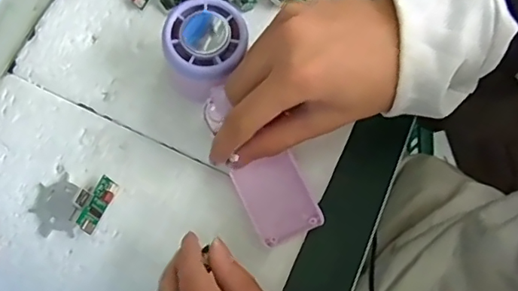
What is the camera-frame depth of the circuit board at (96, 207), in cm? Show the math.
Opposite edges: (108, 177), (77, 227)
Physical span across the line of sight ~ 4.0 cm
Span in the image = sqrt((108 - 77)**2 + (227 - 177)**2) = 59 px
Focal length ~ 500 px
Depth = focal length * physical span / span in the image = 500 * 4.0 / 59 = 33.9 cm
